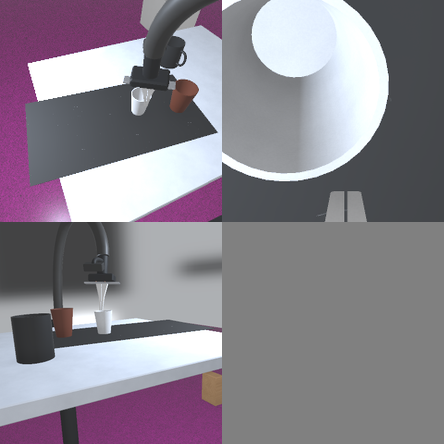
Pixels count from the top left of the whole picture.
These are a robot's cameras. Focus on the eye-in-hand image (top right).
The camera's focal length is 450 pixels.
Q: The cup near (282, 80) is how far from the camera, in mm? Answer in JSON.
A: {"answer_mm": 216}
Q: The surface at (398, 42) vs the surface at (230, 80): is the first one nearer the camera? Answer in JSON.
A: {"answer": false}
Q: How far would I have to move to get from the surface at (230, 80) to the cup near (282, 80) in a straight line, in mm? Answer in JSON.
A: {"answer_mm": 40}
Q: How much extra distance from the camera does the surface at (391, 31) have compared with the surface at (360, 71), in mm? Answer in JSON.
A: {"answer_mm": 50}
